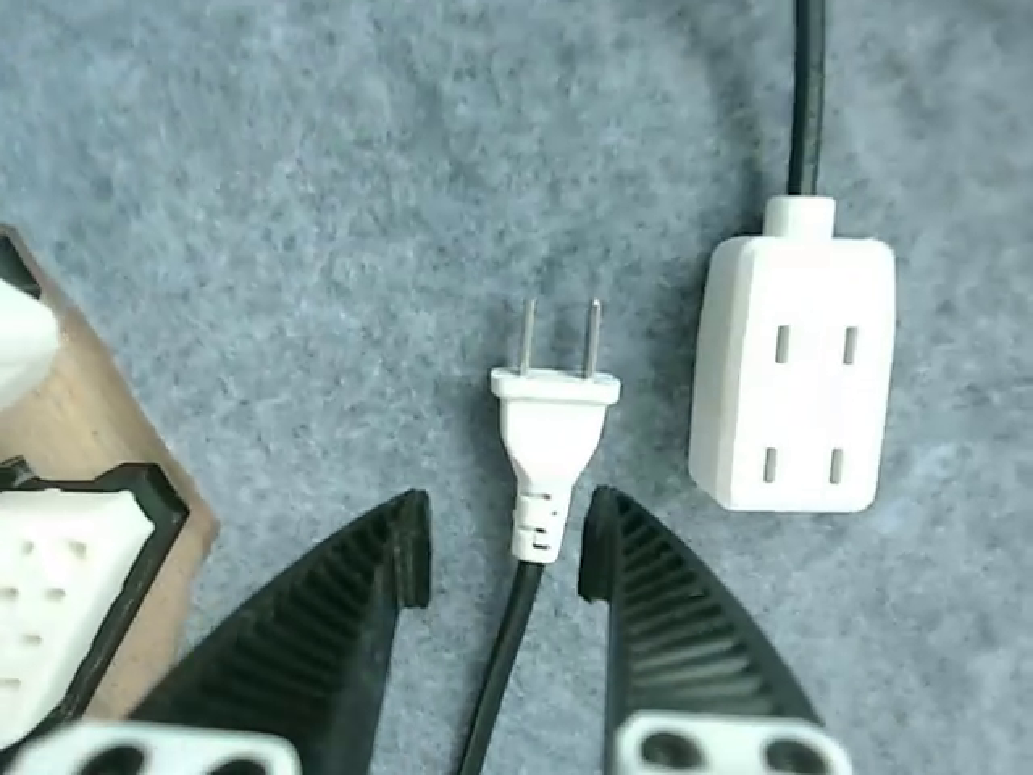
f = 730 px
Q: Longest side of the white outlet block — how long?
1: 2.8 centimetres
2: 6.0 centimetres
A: 2
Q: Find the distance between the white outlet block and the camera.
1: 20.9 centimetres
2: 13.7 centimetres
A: 2
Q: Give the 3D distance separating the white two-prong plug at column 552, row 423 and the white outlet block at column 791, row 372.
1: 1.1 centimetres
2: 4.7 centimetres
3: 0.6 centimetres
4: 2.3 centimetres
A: 2
